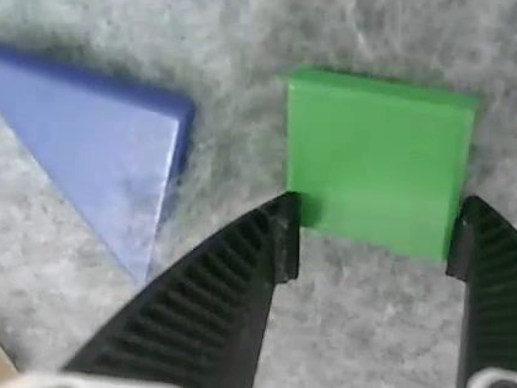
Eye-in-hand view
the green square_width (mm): 35
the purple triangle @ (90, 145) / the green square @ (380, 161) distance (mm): 59
